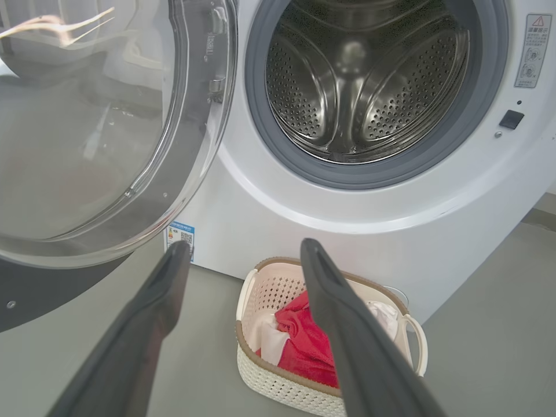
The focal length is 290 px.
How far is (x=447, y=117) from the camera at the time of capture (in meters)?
0.42

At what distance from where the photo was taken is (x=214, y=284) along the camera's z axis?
0.66 metres

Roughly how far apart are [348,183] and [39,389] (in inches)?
24.38

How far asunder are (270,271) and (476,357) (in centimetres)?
49.0

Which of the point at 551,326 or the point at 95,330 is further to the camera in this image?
the point at 551,326

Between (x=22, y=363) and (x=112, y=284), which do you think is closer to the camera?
(x=22, y=363)

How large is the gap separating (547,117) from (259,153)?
39.0 centimetres

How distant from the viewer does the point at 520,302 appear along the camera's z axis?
82.3cm

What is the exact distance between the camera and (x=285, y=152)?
0.48 m

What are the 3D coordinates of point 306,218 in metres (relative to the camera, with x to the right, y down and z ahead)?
(0.053, 0.019, 0.542)

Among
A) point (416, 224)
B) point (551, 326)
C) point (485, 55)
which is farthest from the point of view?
point (551, 326)

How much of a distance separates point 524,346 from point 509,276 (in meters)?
0.26

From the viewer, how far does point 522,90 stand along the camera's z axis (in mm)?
377

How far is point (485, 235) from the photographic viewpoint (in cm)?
48.5

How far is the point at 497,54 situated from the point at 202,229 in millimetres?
541

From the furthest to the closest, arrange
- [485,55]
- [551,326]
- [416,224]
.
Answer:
[551,326] > [416,224] > [485,55]

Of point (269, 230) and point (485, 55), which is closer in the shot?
point (485, 55)

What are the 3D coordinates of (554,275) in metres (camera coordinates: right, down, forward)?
(0.869, 0.210, 0.955)

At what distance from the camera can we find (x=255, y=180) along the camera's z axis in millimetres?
518

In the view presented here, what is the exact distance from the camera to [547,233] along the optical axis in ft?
3.81

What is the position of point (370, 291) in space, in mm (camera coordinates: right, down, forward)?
(175, 158, 565)

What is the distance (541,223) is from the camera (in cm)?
122.3

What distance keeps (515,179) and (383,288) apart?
0.27 meters
